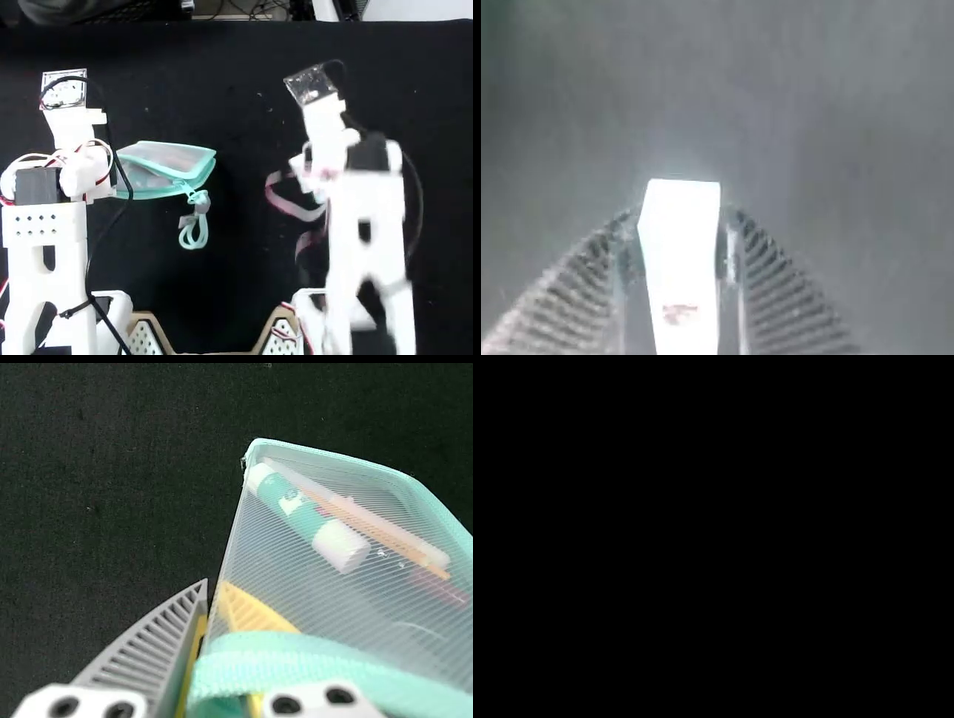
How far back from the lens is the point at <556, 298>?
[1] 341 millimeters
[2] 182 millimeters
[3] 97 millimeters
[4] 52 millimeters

3

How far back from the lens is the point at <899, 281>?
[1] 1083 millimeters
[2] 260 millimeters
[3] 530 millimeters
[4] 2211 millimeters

2

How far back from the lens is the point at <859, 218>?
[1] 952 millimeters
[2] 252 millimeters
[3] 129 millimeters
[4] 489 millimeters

2

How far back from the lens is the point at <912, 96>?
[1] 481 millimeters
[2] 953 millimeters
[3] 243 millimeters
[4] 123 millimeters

3

